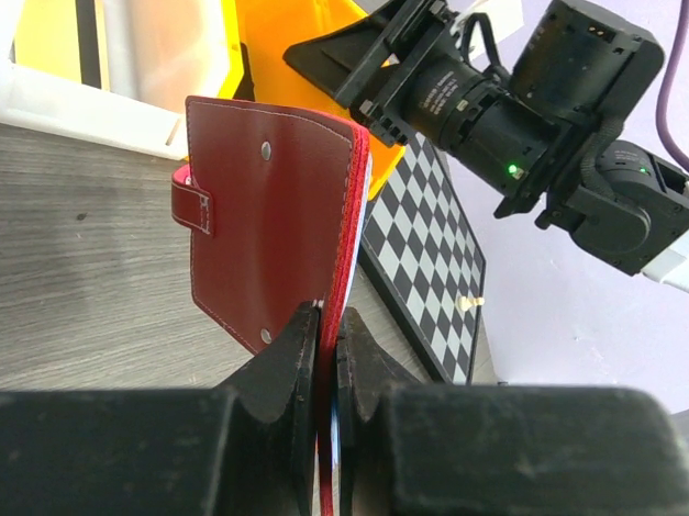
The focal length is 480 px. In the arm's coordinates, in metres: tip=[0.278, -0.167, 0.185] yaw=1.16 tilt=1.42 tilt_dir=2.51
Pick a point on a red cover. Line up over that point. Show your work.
Red cover: pixel (269, 205)
Going straight down, the gripper lands at: (57, 374)
Gap right in the image ≈ -0.017 m, after correcting for the viewing angle (in raw pixels, the point is right of the landing spot)
Gap up in the image ≈ 0.034 m
Image right, in the arm's axes = (cos(yaw), sin(yaw)) = (cos(1.16), sin(1.16)) = (0.399, 0.917)
Image up, in the arm's axes = (-sin(yaw), cos(yaw)) = (-0.917, 0.399)
Move = gap right × image right + gap up × image up = -0.017 × (0.399, 0.917) + 0.034 × (-0.917, 0.399) = (-0.038, -0.002) m
Goal = tip + move = (0.278, -0.167) + (-0.038, -0.002) = (0.240, -0.169) m
Distance to move = √((-0.038)² + (-0.002)²) = 0.038 m
Lined up already (within 0.02 m)? 0.038 ≥ 0.02, so no
